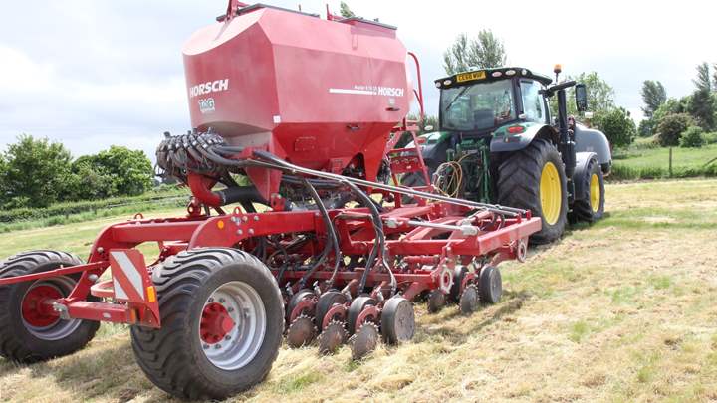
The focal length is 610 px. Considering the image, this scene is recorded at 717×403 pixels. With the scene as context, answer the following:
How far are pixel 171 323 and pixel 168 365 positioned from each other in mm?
210

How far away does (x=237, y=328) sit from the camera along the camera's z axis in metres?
3.50

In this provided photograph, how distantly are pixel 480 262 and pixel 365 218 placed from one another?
1108 millimetres

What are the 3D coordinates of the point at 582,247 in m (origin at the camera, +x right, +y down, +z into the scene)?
(2.55, 0.52, 6.95)

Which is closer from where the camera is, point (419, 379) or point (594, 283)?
point (419, 379)

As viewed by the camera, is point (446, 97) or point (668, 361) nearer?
point (668, 361)

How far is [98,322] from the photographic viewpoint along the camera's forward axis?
464 centimetres

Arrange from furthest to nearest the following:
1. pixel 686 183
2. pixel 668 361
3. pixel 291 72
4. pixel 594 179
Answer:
pixel 686 183 > pixel 594 179 > pixel 291 72 > pixel 668 361

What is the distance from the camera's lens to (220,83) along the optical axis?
4.59 meters

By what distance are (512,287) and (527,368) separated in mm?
2150

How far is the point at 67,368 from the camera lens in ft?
13.2

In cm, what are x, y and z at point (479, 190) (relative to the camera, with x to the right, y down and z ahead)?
(150, -14, 757)

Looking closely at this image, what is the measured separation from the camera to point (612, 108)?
3578 centimetres

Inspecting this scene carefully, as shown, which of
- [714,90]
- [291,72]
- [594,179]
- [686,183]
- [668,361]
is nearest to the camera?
[668,361]

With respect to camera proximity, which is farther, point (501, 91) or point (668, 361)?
point (501, 91)

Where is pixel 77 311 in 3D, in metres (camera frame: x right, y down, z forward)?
(-1.61, 0.63, 3.48)

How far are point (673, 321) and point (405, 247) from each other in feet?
6.19

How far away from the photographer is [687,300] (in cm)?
436

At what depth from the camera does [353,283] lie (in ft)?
14.7

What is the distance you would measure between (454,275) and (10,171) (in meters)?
46.5

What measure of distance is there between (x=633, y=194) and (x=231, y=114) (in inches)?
406

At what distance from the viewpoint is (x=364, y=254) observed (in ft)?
16.4

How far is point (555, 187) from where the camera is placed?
770 centimetres
